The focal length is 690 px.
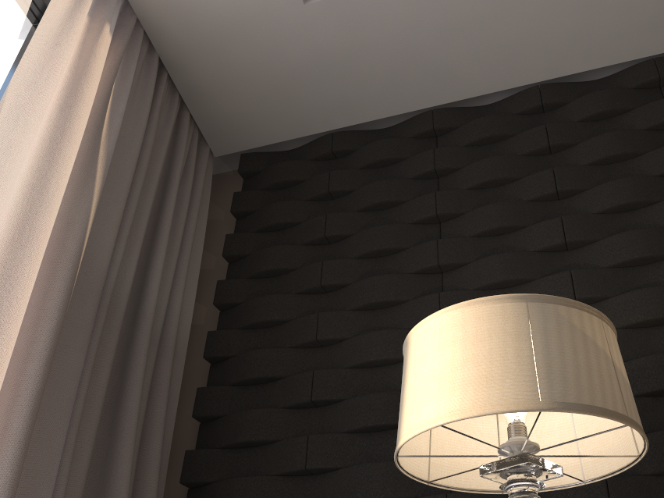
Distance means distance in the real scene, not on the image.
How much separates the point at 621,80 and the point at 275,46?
1.20m

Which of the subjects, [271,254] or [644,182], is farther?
[271,254]

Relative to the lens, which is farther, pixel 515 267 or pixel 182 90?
pixel 182 90

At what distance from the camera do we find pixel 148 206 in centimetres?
227

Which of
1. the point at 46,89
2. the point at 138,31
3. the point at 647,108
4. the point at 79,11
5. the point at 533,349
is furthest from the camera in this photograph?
the point at 138,31

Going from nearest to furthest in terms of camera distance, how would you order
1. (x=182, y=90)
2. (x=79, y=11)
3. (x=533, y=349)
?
1. (x=533, y=349)
2. (x=79, y=11)
3. (x=182, y=90)

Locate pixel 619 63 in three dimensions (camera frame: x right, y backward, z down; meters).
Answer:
(1.06, -2.41, -0.68)

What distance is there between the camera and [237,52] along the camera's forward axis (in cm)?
240

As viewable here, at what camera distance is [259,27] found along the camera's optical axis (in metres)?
2.31

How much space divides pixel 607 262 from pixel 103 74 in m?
1.59

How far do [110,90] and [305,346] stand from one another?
3.13ft

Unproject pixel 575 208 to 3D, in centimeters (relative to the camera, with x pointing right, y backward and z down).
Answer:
(76, -209, -13)

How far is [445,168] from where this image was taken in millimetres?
2355

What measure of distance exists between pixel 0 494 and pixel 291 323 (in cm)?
100

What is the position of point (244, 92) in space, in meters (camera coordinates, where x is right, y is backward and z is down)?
(-0.31, -2.55, -0.57)

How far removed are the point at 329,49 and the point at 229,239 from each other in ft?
2.52

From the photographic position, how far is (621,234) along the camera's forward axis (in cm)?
193

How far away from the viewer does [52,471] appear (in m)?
1.62

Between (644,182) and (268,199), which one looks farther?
(268,199)

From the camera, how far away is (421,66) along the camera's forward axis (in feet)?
7.81

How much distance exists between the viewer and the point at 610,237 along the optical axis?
195 centimetres

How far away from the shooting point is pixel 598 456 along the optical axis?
1233 millimetres

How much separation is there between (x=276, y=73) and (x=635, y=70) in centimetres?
126
